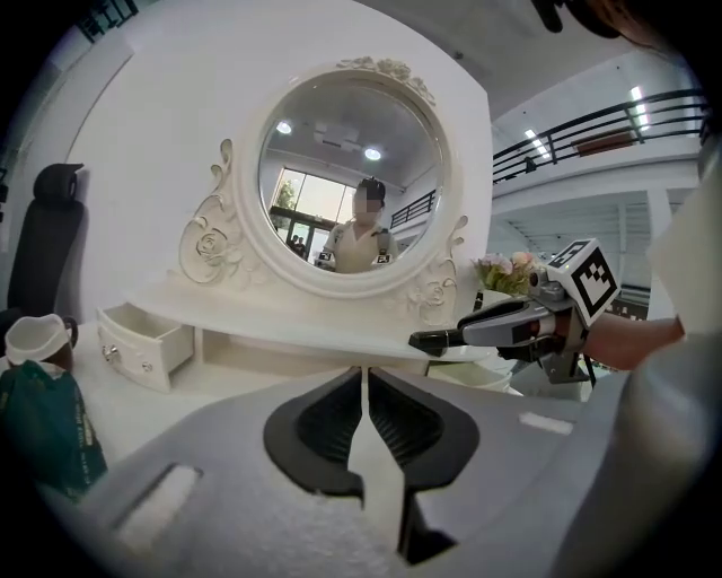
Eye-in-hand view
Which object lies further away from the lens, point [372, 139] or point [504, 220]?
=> point [504, 220]
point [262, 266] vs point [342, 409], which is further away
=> point [262, 266]
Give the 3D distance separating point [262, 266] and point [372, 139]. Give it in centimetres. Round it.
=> 41 cm
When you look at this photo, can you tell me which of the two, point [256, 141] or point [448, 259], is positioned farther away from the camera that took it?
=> point [448, 259]
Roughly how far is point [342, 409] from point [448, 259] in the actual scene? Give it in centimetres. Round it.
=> 41 cm
